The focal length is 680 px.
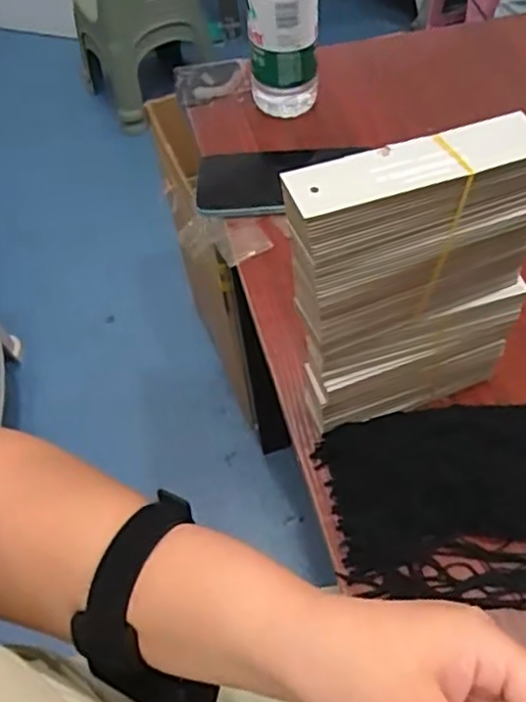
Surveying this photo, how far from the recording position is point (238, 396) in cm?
125.9

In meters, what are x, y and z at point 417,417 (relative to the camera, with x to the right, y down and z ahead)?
(0.101, 0.042, 0.440)

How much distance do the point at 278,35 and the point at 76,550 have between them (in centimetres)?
45.1

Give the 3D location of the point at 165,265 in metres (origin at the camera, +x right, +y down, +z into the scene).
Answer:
(-0.196, -0.182, 1.418)

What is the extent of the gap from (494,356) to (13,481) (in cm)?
29.2

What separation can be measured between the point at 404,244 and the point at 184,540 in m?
0.175

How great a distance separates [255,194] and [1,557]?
1.320 ft

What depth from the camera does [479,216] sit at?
1.051 feet

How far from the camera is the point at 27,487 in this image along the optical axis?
14.23 inches

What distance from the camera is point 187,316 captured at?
136.5cm

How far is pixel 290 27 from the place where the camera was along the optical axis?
0.568m

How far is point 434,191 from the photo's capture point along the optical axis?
11.74 inches

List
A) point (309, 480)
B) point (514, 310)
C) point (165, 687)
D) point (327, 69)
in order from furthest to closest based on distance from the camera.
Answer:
point (327, 69)
point (309, 480)
point (514, 310)
point (165, 687)

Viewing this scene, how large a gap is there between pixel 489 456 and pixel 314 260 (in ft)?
0.604

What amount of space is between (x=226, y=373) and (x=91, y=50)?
3.503ft

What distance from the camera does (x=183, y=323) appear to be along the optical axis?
137.4 cm

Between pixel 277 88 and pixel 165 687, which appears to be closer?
pixel 165 687

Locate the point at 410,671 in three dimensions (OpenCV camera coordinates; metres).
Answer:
(0.057, 0.121, 0.266)

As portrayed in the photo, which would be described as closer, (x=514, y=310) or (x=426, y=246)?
(x=426, y=246)

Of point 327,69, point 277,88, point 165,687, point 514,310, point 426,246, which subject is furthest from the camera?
point 327,69

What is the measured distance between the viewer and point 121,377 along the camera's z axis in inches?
57.61

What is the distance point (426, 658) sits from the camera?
0.878ft

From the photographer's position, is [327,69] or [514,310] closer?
[514,310]
